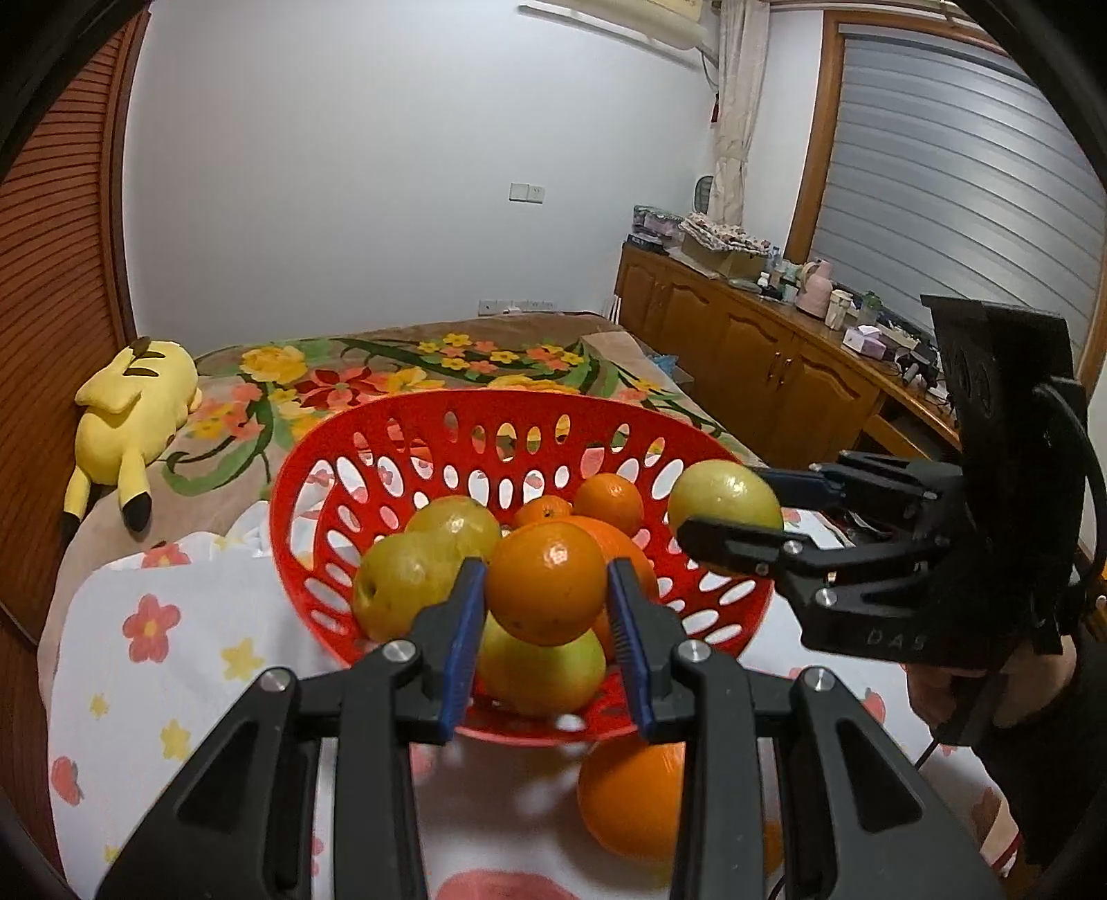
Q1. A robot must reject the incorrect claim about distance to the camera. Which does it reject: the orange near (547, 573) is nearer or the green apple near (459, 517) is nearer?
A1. the green apple is nearer

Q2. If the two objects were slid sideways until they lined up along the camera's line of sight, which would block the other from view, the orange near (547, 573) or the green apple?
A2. the orange

